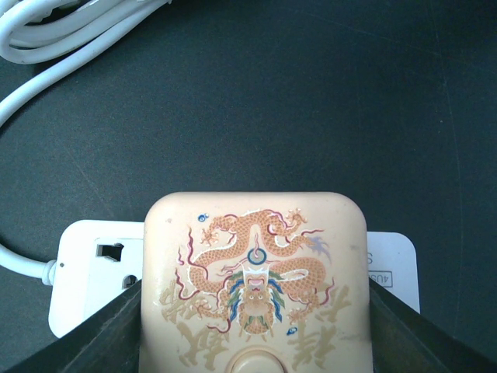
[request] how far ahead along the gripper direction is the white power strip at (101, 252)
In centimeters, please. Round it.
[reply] The forward distance from the fingertips along the tool axis to the white power strip at (101, 252) is 3 cm.
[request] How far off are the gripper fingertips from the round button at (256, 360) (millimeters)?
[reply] From the fingertips, the distance to the round button at (256, 360) comes to 27 mm.
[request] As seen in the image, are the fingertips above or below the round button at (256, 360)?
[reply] The fingertips appear above the round button at (256, 360) in the image.
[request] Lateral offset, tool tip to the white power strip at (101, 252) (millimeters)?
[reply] The horizontal offset in the image from the tool tip to the white power strip at (101, 252) is 65 mm to the left.
